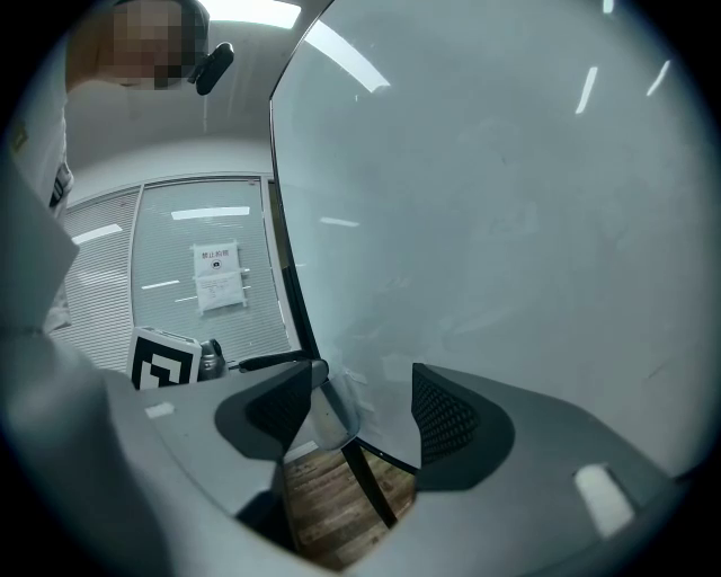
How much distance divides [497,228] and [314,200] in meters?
0.20

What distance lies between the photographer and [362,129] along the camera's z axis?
12.4 centimetres

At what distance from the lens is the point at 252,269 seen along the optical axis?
112.3 centimetres

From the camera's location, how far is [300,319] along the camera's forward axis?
0.28m

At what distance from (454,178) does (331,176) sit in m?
0.13

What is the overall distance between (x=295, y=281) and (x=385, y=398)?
219mm

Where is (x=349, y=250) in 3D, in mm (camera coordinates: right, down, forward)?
(-11, -35, 165)

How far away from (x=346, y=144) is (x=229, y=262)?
1.28m

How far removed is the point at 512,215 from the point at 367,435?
302mm

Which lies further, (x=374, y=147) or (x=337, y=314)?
(x=337, y=314)

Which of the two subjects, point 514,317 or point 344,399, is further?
point 344,399

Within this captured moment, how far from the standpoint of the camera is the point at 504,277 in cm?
7.6

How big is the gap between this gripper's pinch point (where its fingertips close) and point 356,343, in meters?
0.08

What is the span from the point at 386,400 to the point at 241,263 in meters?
1.31

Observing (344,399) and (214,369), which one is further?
(344,399)

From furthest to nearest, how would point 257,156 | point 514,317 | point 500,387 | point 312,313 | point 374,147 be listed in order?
point 257,156
point 312,313
point 374,147
point 514,317
point 500,387

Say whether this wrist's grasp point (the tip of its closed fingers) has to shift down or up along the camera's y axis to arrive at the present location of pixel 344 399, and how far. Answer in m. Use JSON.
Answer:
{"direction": "down", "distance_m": 0.092}

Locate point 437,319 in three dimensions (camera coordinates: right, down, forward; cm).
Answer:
(5.3, 2.3, 11.1)

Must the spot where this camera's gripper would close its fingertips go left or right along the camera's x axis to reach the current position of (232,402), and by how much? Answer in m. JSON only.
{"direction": "left", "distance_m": 0.036}

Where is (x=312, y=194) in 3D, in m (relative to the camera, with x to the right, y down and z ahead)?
(-0.063, -0.119, 0.200)

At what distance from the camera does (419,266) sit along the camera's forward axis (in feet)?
0.38

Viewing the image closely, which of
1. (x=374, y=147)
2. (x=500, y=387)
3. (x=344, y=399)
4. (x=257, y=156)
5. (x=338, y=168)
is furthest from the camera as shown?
(x=257, y=156)

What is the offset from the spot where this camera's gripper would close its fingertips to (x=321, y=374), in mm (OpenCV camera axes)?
(-33, 37, 53)

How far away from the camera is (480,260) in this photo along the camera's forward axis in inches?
3.34

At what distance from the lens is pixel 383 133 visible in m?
0.11

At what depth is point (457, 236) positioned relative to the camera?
92mm

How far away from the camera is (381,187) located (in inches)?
4.91
